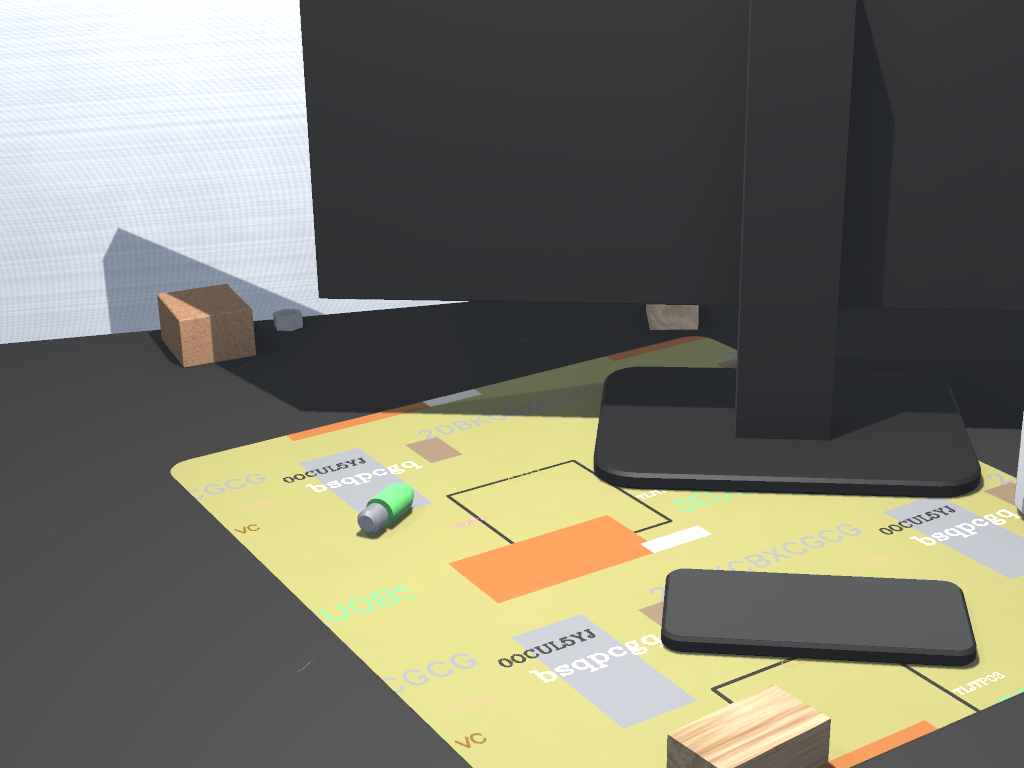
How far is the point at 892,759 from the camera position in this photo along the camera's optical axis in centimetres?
68.1

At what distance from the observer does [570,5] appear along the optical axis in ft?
2.973

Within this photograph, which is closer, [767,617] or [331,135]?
[767,617]

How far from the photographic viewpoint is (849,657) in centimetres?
74.9

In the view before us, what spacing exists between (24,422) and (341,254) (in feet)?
0.779

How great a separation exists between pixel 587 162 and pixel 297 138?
36.1 cm

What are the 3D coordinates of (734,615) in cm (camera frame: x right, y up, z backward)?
(10.6, -11.0, -77.6)

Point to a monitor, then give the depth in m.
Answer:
(690, 203), 0.941 m

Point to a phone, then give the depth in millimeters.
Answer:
(817,617), 772 millimeters

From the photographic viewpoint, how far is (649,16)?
90.4 cm

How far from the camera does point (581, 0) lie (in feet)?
2.967

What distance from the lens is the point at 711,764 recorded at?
0.644 metres

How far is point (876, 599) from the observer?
78.7cm

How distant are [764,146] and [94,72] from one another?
1.745 ft

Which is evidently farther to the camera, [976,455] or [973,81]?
[976,455]

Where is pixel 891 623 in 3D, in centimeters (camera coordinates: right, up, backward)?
(17.8, -11.3, -76.6)

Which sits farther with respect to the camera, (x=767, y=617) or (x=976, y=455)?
(x=976, y=455)

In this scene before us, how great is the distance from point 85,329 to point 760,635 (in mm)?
677

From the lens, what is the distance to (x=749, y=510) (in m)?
0.897
